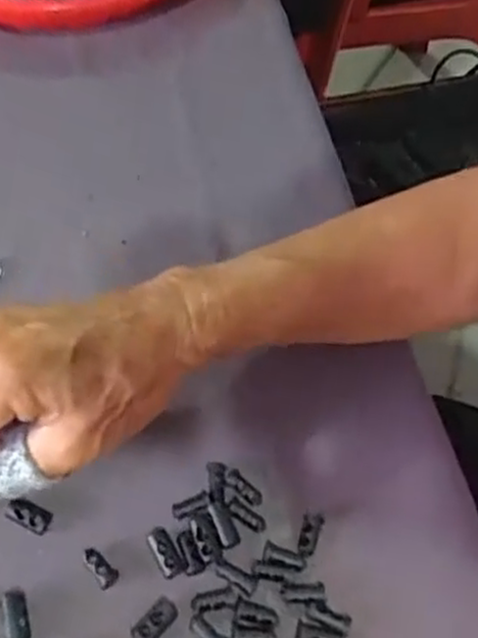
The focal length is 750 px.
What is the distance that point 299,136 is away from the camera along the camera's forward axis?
0.42m

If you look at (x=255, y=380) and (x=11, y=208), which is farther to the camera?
(x=11, y=208)

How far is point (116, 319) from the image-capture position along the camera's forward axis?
272 millimetres

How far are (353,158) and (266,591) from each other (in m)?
0.40

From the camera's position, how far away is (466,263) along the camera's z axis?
0.33 meters

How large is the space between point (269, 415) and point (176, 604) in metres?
0.09

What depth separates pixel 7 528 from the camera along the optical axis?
300mm

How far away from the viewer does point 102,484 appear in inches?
12.52

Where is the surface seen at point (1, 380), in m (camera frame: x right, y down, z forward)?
(-0.082, 0.021, 0.249)

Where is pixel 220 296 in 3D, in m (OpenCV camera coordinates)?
(-0.007, -0.009, 0.287)

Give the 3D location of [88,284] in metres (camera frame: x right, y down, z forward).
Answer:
(-0.076, -0.017, 0.373)

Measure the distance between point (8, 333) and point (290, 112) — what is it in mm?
237

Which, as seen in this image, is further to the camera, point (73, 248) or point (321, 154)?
point (321, 154)

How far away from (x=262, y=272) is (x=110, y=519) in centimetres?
12.2

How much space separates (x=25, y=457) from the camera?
0.27 metres

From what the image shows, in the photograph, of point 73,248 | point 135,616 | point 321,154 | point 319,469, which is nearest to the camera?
point 135,616

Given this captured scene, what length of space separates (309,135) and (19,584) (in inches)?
10.94

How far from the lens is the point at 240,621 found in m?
0.29

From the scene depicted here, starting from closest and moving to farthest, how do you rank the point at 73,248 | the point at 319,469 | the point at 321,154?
the point at 319,469 < the point at 73,248 < the point at 321,154

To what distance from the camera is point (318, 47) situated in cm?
81.1

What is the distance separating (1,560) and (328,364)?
0.17 metres

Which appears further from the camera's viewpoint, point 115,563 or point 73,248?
point 73,248

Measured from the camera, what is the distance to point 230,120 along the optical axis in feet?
1.42
